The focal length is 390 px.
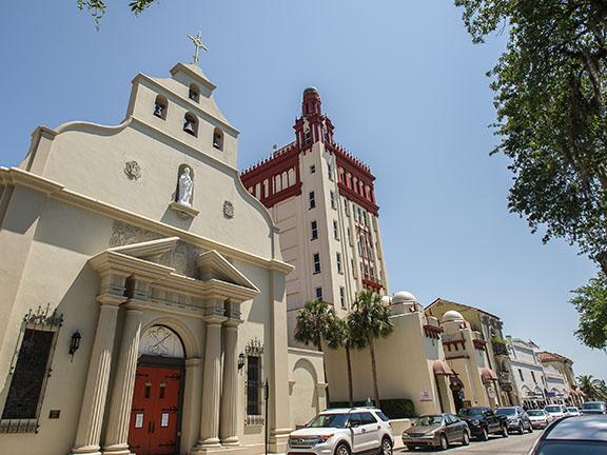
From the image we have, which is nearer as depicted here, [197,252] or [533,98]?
[533,98]

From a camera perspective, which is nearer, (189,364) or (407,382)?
(189,364)

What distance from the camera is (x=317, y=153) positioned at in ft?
127

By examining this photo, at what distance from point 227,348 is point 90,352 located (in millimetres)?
4976

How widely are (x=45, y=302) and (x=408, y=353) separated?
84.3 ft

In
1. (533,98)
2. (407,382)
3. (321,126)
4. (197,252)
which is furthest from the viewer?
(321,126)

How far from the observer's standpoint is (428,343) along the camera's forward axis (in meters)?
30.2

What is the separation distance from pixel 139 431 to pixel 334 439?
6.25m

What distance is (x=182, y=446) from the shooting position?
12.8 metres

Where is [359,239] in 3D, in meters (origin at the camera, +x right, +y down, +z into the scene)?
(5.48, 1.21, 39.25)

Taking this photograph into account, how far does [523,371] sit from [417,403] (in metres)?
28.0

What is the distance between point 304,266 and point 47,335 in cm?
2645

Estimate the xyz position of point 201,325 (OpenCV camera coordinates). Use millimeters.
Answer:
(-3928, 3770, 14453)

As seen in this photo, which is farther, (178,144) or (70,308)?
(178,144)

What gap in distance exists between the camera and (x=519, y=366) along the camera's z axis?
4844cm

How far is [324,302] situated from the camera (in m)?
30.6

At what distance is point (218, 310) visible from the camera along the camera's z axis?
47.6 feet

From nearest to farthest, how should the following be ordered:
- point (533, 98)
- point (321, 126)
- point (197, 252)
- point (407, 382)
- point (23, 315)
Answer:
1. point (23, 315)
2. point (533, 98)
3. point (197, 252)
4. point (407, 382)
5. point (321, 126)

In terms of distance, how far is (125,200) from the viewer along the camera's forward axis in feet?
44.5

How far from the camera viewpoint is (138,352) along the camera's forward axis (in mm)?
12643

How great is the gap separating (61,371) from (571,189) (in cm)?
1820

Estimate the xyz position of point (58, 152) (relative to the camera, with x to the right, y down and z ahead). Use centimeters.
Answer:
(-818, -251, 1216)

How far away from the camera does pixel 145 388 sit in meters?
12.7
